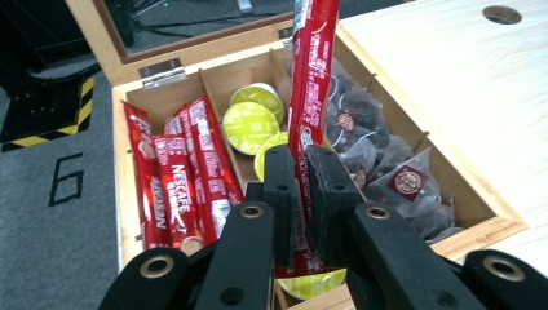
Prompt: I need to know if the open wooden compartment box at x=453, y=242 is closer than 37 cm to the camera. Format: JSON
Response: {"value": true}

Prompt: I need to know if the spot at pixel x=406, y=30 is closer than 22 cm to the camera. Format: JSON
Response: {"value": false}

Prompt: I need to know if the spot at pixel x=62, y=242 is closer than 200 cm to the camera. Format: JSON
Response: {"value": true}

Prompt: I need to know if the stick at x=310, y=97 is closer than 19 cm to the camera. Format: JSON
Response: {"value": true}

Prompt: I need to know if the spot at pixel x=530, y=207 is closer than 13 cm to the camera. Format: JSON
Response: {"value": false}

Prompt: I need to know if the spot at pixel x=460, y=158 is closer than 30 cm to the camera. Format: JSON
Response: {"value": true}

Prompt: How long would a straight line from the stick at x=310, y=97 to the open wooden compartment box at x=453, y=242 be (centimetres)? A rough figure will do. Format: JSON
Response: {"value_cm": 12}

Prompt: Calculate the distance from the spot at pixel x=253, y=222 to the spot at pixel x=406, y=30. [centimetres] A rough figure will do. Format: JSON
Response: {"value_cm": 43}

